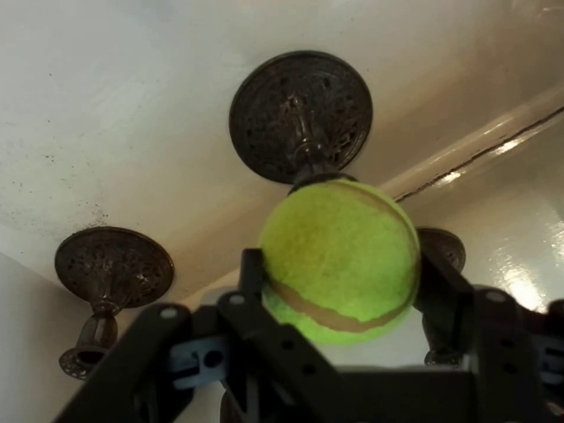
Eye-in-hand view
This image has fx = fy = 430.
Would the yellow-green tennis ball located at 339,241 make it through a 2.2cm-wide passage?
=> no
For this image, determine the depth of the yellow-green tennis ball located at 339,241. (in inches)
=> 5.5
